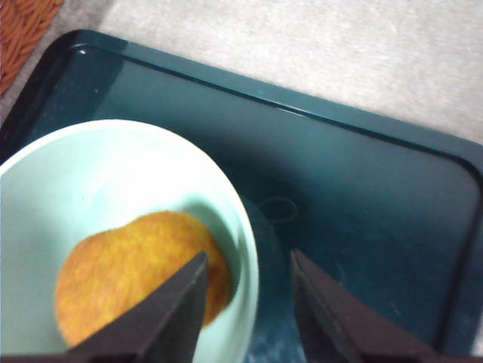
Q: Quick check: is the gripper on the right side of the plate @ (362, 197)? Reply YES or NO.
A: NO.
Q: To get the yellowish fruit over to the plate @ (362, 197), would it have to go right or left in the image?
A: Right.
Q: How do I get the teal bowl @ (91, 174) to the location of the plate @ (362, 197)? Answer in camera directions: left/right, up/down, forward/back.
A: 130 mm to the right / 11 mm down / 5 mm forward.
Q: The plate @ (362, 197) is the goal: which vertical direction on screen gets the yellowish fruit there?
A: Up.
